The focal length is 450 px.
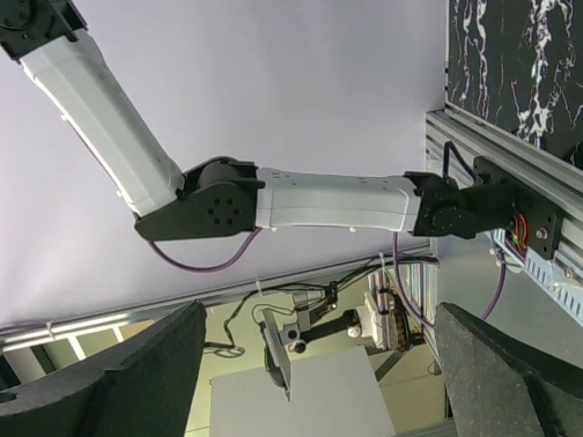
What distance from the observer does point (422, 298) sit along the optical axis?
3.488 ft

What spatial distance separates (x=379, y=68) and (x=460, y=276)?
40.0cm

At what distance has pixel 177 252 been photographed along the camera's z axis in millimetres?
891

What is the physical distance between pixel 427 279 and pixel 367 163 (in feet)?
1.052

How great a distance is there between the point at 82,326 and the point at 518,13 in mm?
918

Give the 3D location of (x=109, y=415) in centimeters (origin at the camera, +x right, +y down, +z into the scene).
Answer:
(-3.3, 3.6, 8.2)

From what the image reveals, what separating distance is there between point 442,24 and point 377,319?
3.375 ft

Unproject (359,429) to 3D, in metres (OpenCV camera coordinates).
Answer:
(0.371, 1.160, 2.399)

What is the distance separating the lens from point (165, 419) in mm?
109

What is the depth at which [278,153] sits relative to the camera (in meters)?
0.836

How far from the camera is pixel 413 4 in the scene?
0.748 m

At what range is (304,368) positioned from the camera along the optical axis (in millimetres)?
2831

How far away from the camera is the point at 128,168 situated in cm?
46.3

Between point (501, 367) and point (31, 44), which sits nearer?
point (501, 367)

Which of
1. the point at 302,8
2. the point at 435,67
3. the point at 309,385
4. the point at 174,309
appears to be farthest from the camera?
the point at 309,385

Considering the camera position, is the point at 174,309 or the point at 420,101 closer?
the point at 420,101

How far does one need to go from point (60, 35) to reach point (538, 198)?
1.689ft

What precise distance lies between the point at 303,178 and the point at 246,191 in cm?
7.4

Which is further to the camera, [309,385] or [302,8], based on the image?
[309,385]

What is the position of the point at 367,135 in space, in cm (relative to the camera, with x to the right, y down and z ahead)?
(14.1, -15.3, 84.2)

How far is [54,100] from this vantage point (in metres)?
0.429

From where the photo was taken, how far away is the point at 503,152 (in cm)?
59.6

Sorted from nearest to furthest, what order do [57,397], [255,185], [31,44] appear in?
[57,397] < [31,44] < [255,185]
